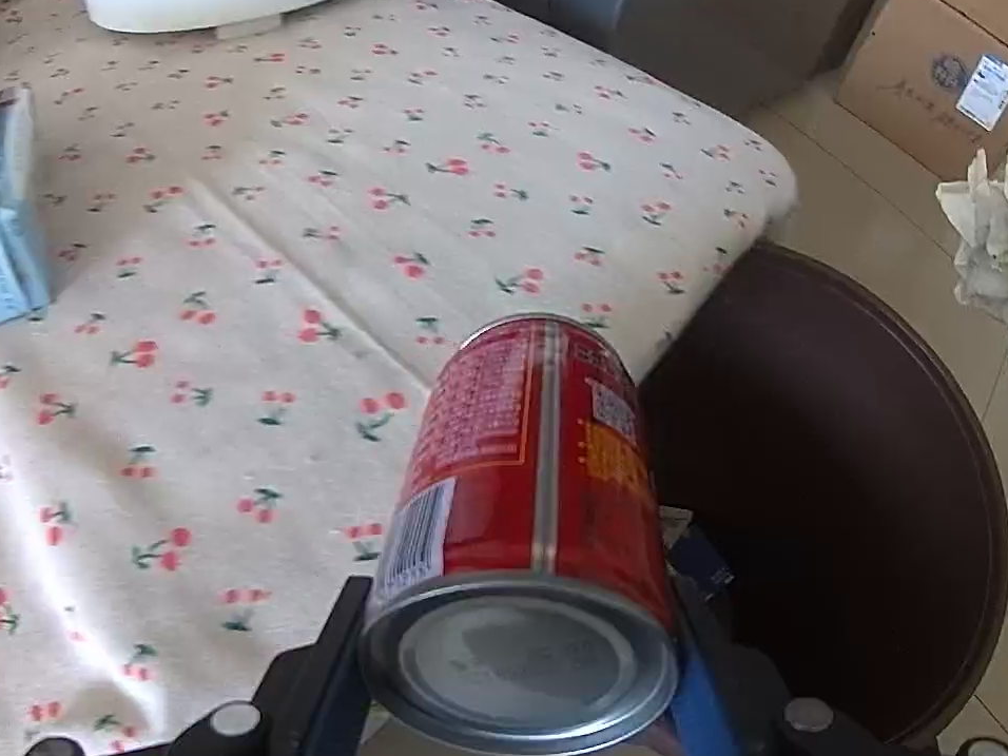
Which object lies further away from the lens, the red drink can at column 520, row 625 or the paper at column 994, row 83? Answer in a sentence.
Of the red drink can at column 520, row 625 and the paper at column 994, row 83, the more distant from the viewpoint is the paper.
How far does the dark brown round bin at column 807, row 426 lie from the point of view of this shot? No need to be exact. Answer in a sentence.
The z-distance from the camera to the dark brown round bin at column 807, row 426 is 38 cm.
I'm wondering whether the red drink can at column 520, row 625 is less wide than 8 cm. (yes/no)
Yes
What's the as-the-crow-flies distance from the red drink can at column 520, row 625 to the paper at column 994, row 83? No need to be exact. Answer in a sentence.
Measured point to point, the red drink can at column 520, row 625 and the paper at column 994, row 83 are 120 cm apart.
